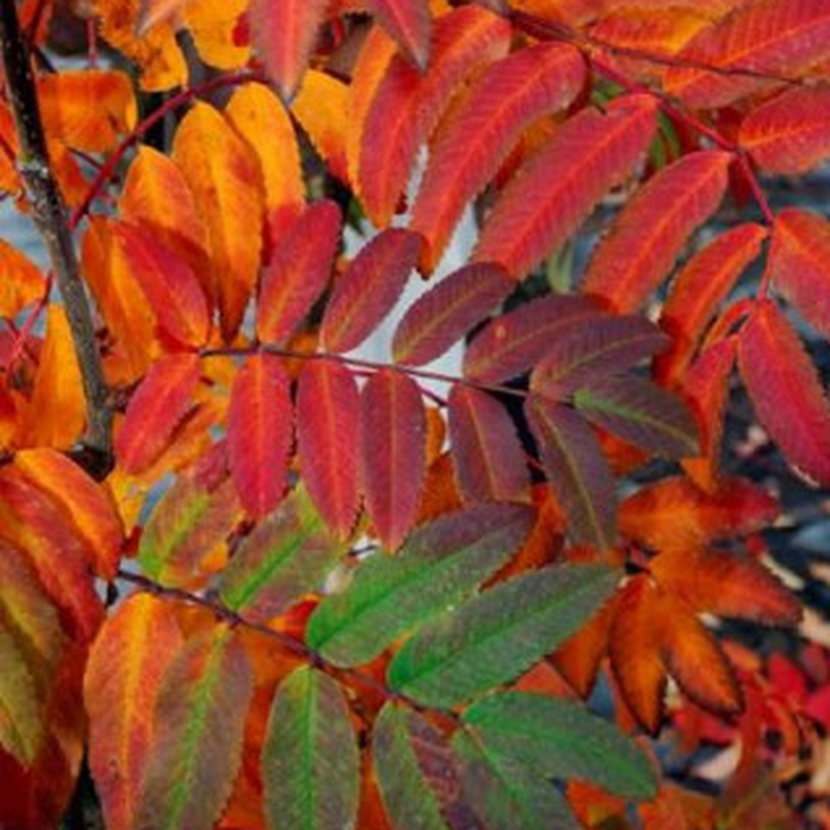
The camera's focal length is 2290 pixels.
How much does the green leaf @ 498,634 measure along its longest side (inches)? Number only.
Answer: 1.9
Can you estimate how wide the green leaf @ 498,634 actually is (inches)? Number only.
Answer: 0.7
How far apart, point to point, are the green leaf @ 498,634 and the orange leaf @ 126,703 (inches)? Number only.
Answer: 3.2
